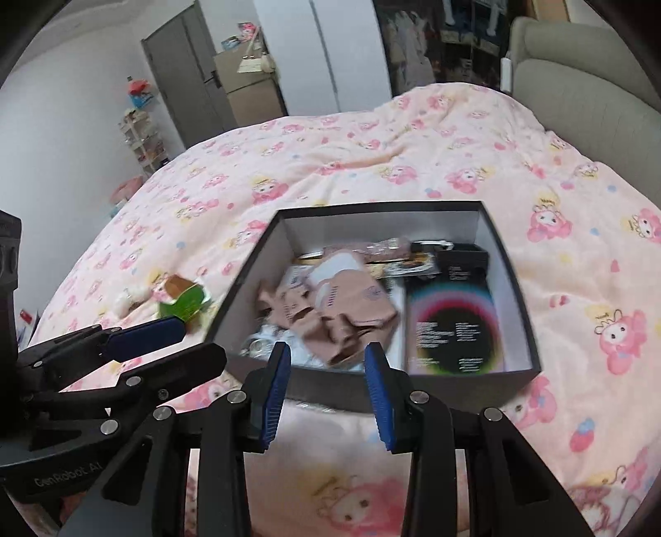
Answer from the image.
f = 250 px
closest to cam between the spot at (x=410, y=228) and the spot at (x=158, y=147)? The spot at (x=410, y=228) sits closer.
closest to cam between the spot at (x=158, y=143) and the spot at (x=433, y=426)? The spot at (x=433, y=426) sits closer.
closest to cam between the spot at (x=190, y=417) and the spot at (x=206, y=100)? The spot at (x=190, y=417) sits closer.
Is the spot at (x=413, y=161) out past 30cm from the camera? yes
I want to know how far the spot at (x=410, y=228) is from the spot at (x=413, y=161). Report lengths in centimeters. They're about 29.2cm apart.
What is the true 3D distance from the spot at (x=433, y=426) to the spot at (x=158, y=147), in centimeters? 286.3cm or so.
